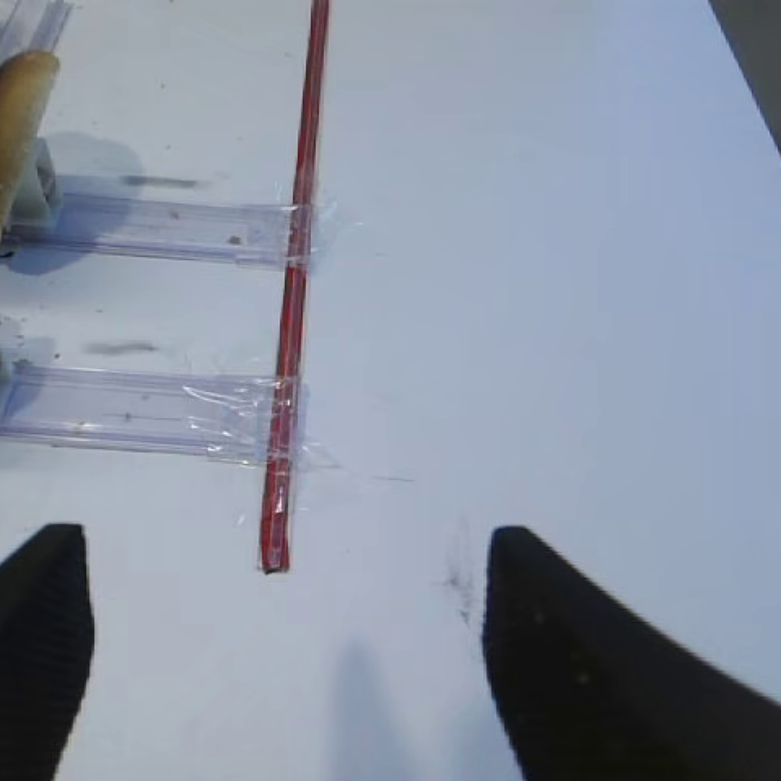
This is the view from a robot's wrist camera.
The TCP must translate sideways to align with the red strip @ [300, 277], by 0.007 m right.
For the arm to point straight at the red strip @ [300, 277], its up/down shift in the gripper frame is 0.027 m down.
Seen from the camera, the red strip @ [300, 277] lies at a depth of 0.384 m.
